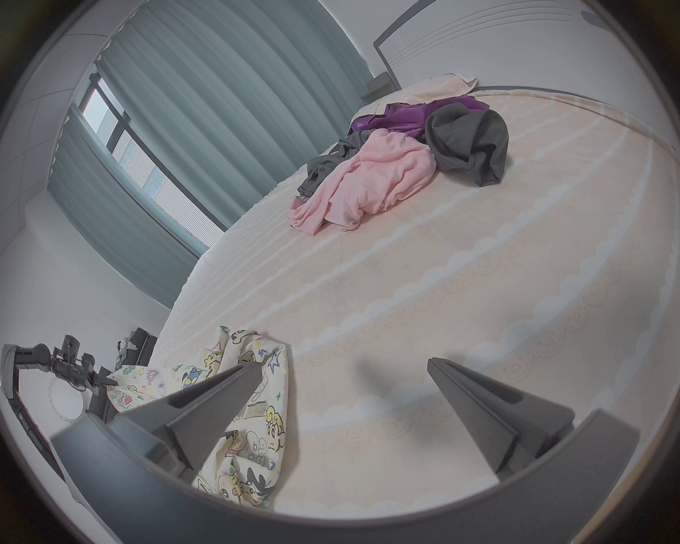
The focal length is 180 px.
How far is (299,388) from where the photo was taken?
0.508 ft

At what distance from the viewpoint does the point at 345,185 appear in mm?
251

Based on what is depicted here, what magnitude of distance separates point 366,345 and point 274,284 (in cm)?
20.5

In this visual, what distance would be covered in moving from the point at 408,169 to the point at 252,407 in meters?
0.358

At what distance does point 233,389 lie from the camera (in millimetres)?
65

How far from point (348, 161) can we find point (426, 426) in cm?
32.1

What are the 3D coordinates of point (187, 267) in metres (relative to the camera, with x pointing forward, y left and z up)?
(1.634, 1.635, 0.060)

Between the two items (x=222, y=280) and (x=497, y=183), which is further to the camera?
(x=222, y=280)

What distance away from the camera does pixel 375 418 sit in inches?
4.23

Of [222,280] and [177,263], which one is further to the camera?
[177,263]

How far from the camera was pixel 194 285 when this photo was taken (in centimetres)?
76.9

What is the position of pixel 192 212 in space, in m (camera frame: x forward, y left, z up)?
(1.393, 1.377, 0.568)

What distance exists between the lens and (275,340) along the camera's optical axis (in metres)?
0.214

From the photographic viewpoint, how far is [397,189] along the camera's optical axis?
9.12 inches

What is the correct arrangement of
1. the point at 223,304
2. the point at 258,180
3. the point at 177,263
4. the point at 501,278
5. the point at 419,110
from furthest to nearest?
the point at 177,263 > the point at 258,180 > the point at 223,304 > the point at 419,110 > the point at 501,278

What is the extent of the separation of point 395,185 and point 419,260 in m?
0.124

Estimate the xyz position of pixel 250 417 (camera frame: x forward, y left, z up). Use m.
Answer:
(0.155, 0.096, -0.157)

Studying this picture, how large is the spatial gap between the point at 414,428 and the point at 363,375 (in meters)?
0.054

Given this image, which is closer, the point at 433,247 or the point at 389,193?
the point at 433,247

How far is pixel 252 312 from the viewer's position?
0.285 meters

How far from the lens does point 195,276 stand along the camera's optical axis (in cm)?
95.4

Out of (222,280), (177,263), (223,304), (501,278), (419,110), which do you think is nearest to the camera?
(501,278)

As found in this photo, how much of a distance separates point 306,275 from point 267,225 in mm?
399
